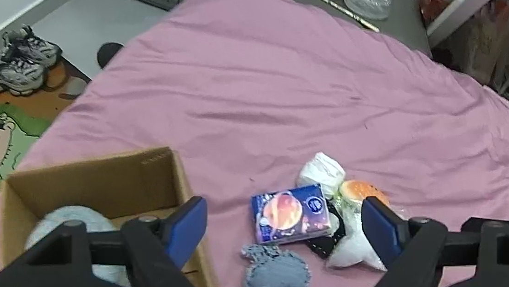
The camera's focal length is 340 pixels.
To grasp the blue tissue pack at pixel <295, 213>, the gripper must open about 7 centimetres.
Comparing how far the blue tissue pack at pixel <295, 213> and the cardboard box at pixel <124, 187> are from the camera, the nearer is the cardboard box.
